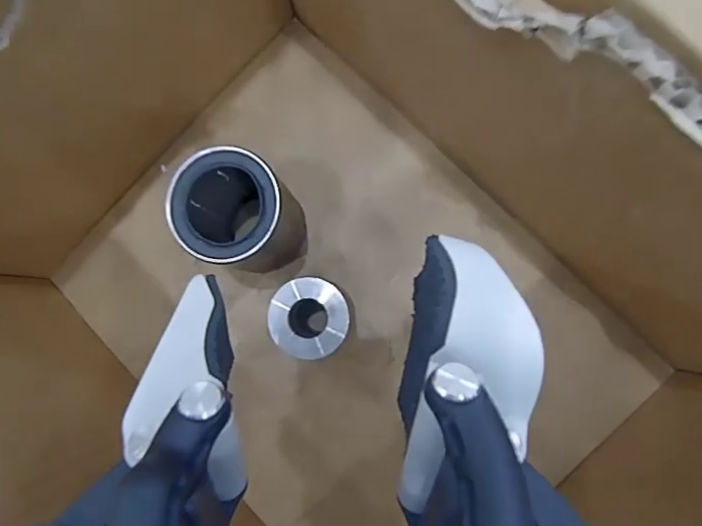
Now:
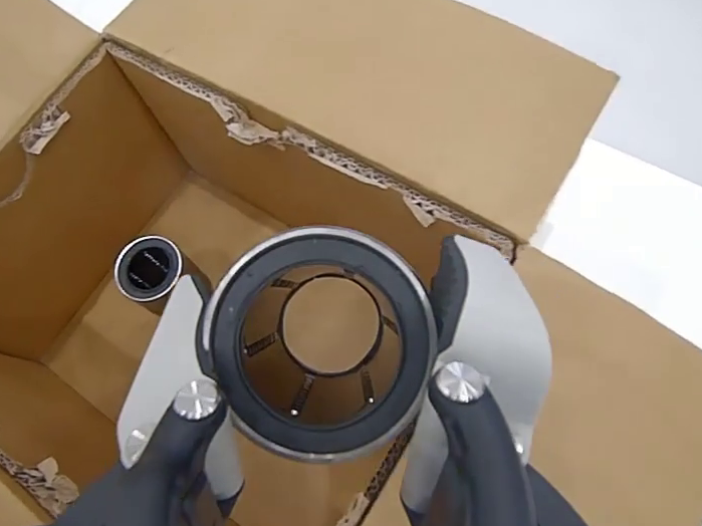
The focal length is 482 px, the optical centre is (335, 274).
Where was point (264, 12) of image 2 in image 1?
out of view
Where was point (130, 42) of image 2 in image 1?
out of view
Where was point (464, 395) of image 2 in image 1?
moved
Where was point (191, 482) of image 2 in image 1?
on the gripper
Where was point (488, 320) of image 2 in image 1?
moved
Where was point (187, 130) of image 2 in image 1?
out of view
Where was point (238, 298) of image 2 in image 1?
moved
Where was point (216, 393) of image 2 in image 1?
on the gripper
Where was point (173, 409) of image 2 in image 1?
on the gripper
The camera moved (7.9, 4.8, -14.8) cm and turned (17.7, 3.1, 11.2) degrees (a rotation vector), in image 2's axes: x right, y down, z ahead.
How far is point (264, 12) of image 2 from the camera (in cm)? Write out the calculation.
In image 1: out of view, so can't triangulate
Depth ≈ 30.0 cm
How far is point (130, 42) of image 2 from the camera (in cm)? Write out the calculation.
In image 1: out of view, so can't triangulate
Depth ≈ 31.0 cm
